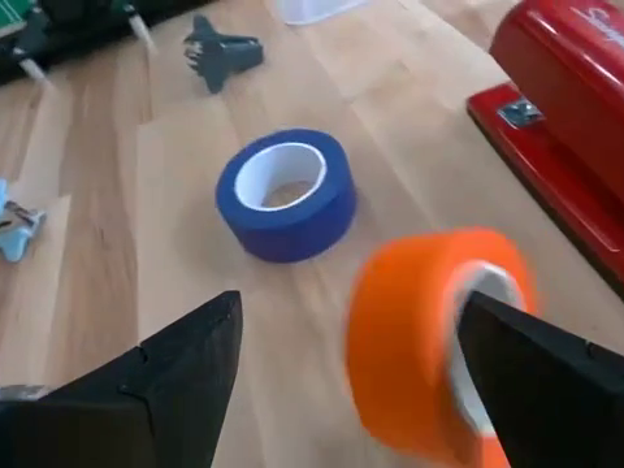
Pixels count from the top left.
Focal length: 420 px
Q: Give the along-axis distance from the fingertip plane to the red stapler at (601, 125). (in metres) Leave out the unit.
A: 0.044
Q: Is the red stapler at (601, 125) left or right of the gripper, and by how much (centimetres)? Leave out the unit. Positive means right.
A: +8.3
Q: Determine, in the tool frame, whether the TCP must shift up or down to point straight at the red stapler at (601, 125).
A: up
